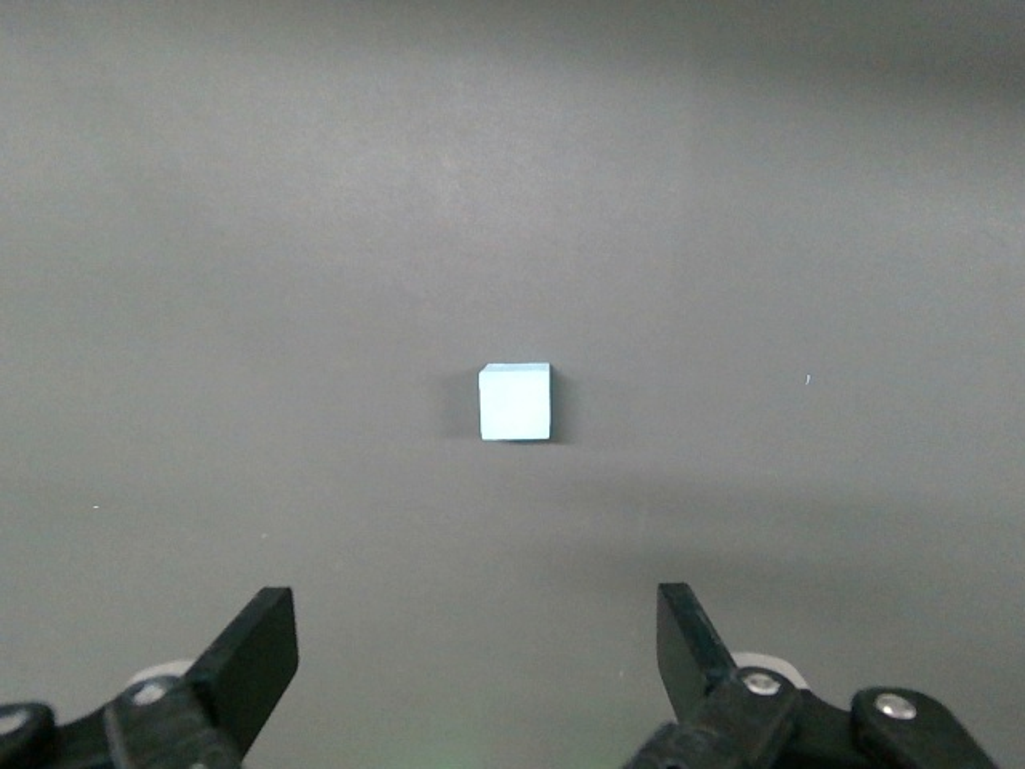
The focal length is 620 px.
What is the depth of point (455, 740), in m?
0.644
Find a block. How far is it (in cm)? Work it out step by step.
Pixel: (514, 388)
Edges: (514, 364), (514, 439)
Size in pixels = 439 - 364 = 75 px
Actual size ≈ 6.6 cm
Depth = focal length × actual size / size in pixels = 620 × 6.6 / 75 = 54.6 cm
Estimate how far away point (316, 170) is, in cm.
58.3
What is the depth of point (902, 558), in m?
0.575
